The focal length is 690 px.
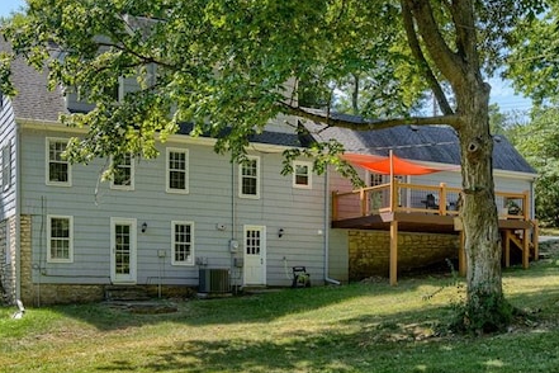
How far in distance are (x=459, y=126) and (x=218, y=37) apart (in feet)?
12.5

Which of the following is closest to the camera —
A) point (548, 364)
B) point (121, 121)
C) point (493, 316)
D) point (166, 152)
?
point (548, 364)

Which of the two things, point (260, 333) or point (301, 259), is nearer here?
point (260, 333)

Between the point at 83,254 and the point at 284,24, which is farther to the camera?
the point at 83,254

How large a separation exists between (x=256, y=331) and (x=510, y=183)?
47.5 ft

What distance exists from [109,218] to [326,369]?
384 inches

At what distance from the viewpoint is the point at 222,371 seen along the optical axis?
28.7ft

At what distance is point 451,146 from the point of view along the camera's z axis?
23.2 m

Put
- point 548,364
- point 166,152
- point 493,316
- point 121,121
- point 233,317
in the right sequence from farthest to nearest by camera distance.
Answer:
point 166,152 > point 233,317 > point 121,121 > point 493,316 > point 548,364

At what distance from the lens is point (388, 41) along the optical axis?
12358 millimetres

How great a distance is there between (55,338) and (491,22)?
9524mm

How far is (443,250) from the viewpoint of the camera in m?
21.9

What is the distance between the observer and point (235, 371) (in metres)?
8.71

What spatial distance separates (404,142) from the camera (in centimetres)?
2226

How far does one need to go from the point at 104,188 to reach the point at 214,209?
3044mm

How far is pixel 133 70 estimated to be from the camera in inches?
467

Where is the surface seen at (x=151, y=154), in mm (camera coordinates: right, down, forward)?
(-2494, -629, 13258)

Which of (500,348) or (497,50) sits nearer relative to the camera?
(500,348)

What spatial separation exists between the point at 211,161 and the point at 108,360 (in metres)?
9.19

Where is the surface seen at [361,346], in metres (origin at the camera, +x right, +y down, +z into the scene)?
(1.14, 2.22, 9.73)

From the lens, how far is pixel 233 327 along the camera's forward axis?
12.8 m

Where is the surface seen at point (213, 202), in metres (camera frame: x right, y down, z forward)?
(-1.76, 0.42, 18.27)

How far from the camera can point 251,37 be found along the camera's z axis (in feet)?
32.8
